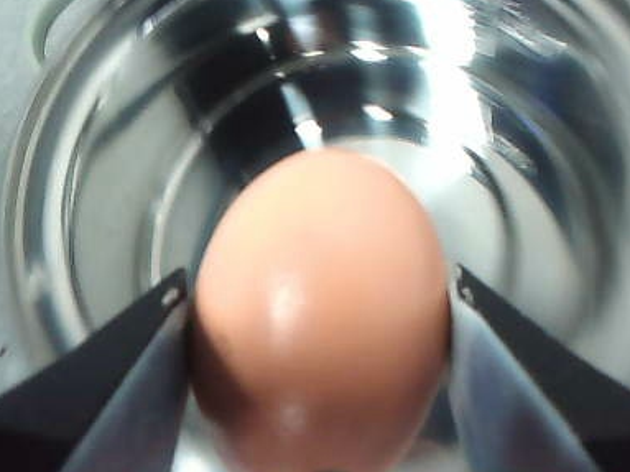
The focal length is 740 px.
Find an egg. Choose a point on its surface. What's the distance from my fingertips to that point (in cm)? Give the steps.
Where the fingertips would meet: pixel (318, 286), depth: about 13.4 cm
Egg: pixel (318, 328), depth: about 10.3 cm
Forward = object depth - fingertip depth = 10.3 - 13.4 = -3.1 cm
Right of the fingertips: about 0.0 cm
Down from the fingertips: about 0.0 cm
Distance = sqrt(forward^2 + right^2 + down^2) = sqrt((-3.1)^2 + 0.0^2 + 0.0^2) = 3.1 cm
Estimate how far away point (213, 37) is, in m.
0.328
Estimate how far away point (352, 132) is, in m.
0.370
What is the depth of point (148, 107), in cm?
32.3
